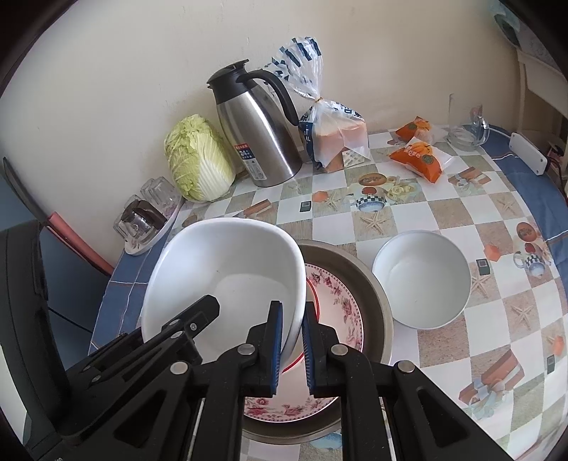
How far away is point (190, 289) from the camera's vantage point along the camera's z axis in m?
0.158

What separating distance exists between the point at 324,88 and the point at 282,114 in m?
0.129

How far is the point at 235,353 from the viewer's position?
0.075 m

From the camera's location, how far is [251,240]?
149 mm

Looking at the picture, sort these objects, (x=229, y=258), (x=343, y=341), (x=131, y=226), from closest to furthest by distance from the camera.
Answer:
(x=229, y=258)
(x=343, y=341)
(x=131, y=226)

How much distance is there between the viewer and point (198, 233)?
0.492 feet

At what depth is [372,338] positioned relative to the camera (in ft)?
0.581

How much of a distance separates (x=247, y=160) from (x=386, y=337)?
0.403 metres

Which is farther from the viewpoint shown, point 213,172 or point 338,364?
point 213,172

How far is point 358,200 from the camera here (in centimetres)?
35.0

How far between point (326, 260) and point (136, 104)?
66.5 cm

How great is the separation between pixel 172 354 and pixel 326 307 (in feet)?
0.592

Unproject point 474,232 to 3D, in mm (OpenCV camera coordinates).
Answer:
(277, -27, 235)

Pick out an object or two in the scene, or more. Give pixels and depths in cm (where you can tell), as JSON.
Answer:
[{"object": "floral plate", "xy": [337, 301], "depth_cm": 22.5}, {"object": "large white bowl", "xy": [227, 270], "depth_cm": 17.1}, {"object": "glass mug", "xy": [465, 124]}, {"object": "wide metal dish", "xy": [376, 294], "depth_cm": 19.5}, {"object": "smaller white bowl", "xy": [422, 280], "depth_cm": 22.4}]

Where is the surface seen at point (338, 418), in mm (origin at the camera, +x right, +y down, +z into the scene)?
(43, 144, 142)

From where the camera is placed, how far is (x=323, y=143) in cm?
34.8

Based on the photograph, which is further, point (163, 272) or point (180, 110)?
point (180, 110)

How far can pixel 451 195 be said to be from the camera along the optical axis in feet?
0.930
